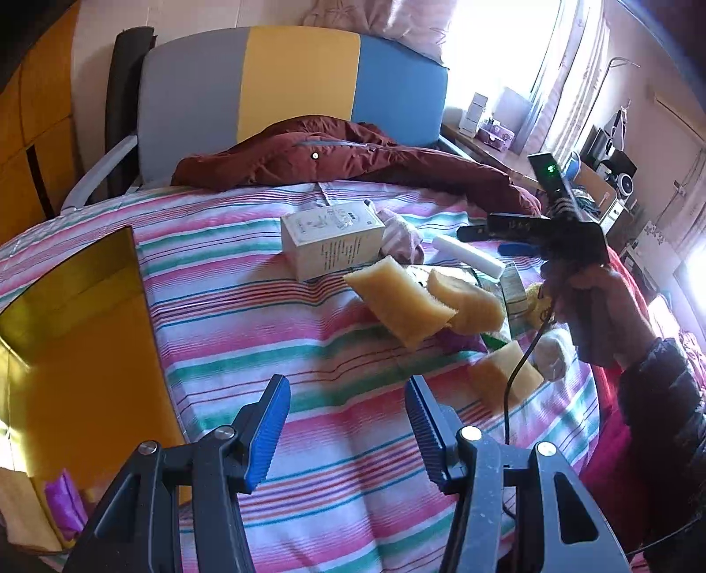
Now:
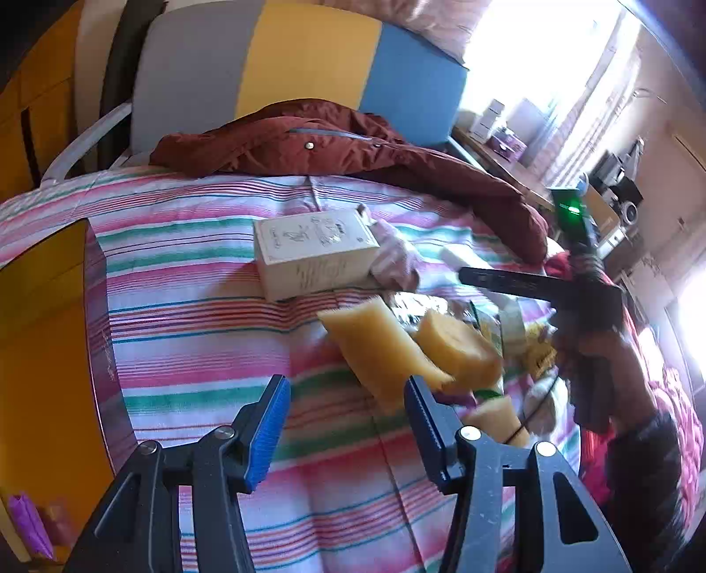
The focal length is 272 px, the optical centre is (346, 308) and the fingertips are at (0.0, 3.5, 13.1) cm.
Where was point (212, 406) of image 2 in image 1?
[259, 365]
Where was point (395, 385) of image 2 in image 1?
[413, 322]
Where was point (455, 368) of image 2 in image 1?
[461, 307]
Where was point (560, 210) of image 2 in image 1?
[539, 172]
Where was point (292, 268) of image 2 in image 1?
[318, 248]
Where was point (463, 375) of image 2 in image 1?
[469, 314]
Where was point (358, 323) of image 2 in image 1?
[377, 277]
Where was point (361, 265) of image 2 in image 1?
[373, 244]
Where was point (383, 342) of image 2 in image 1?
[399, 290]
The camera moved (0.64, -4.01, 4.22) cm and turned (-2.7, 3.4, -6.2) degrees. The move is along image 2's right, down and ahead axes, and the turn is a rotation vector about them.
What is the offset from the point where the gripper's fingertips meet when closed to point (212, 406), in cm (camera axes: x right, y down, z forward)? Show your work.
In image 1: (259, 365)
Lens distortion: too large to triangulate
Depth by eye: about 16.4 cm
Right of the camera: about -9.3 cm
Down from the camera: about 6.8 cm
From the fingertips = (right, down, depth) - fingertips = (-9.3, 6.8, 16.4) - (0.0, 3.5, 13.1) = (-9.3, 3.3, 3.3) cm
Between the fingers? no
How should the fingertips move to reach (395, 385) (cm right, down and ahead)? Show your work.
In image 1: (413, 322)
Lens distortion: small
With the camera's turn undone = (413, 322) rotated by (2.7, -3.4, 6.2) degrees = (395, 315)
Parallax in y = 315 - 385 = -70 px
Pixels from centre = 315 - 308 = 7 px
Depth = (focal length * move down - pixels from centre * move ahead) / parallax = (272 * (-4.01) - 7 * 4.22) / (-70) = (-1090.72 - 29.54) / (-70) = -1120.26 / (-70) = 16.0 cm
Right of the camera: about 3.0 cm
Down from the camera: about 4.7 cm
From the fingertips = (right, down, depth) - fingertips = (3.0, 4.7, 16.0) - (0.0, 3.5, 13.1) = (3.0, 1.2, 2.9) cm
Between the fingers? no
